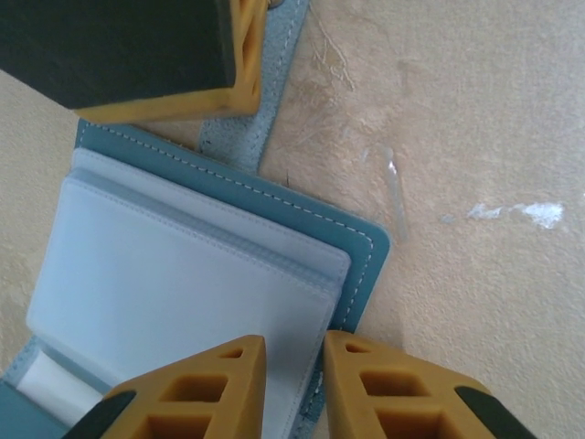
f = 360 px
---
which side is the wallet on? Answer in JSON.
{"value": "left"}
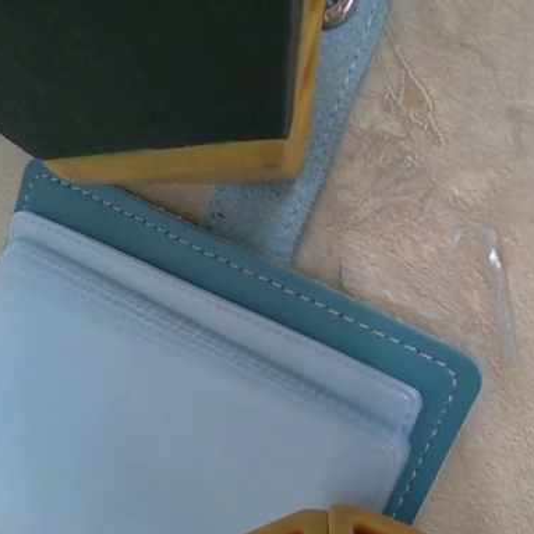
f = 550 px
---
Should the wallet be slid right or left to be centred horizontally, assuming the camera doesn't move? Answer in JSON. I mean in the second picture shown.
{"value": "right"}
